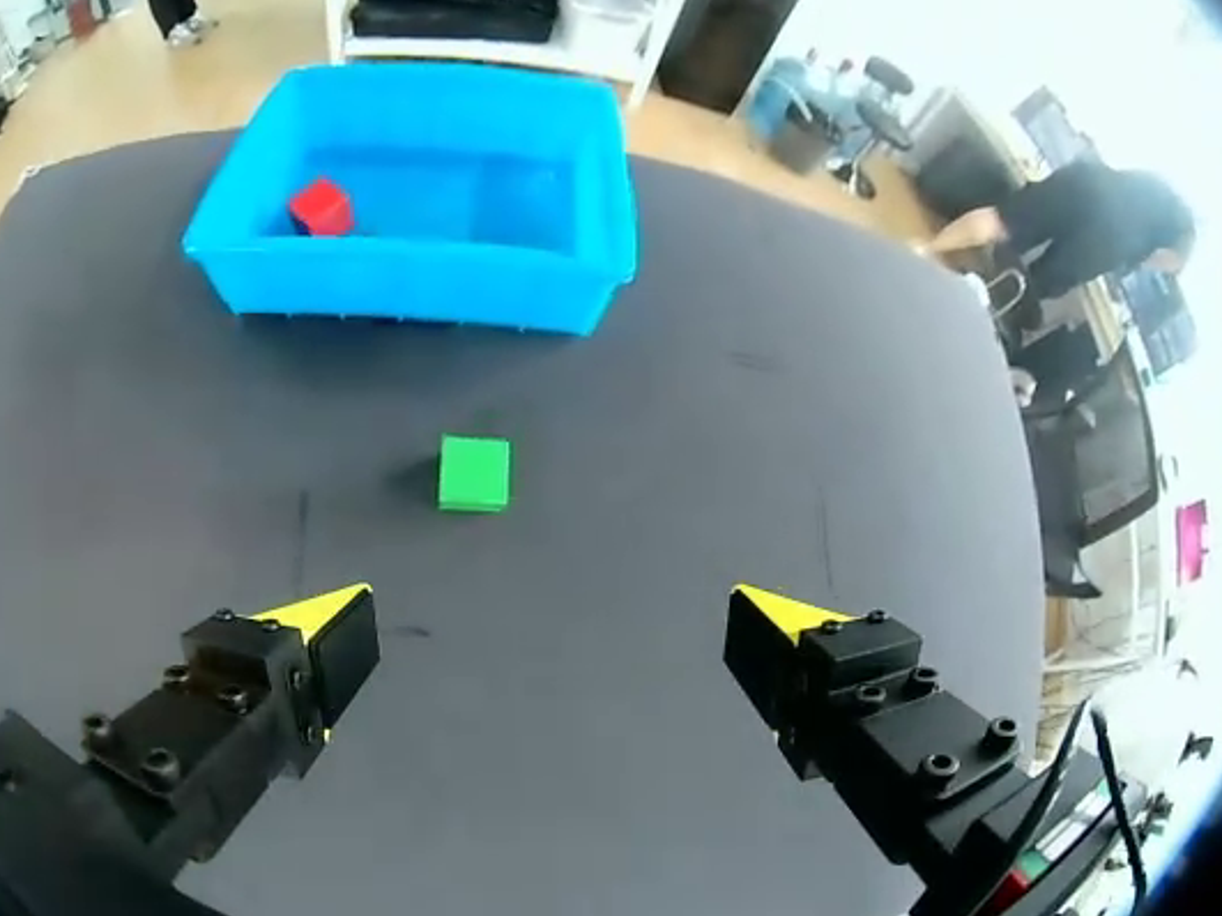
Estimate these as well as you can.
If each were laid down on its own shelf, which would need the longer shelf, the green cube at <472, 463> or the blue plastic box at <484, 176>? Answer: The blue plastic box
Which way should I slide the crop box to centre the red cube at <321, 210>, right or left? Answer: Left
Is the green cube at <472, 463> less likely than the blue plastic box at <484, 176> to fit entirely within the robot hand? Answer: No
